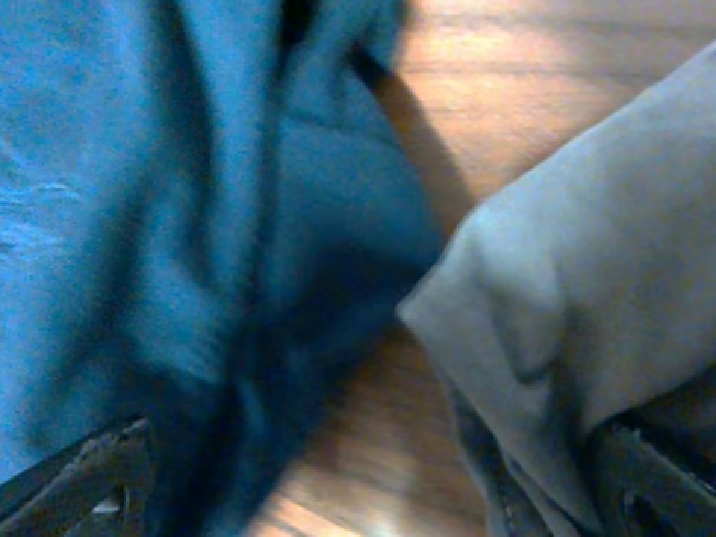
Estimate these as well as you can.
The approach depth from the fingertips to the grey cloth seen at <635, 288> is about 13 millimeters.
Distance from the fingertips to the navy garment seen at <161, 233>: 62 millimeters.
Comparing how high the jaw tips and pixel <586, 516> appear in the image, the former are higher.
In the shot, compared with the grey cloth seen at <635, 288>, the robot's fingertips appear lower.
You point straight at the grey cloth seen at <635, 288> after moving 52 millimeters to the right and 27 millimeters up.
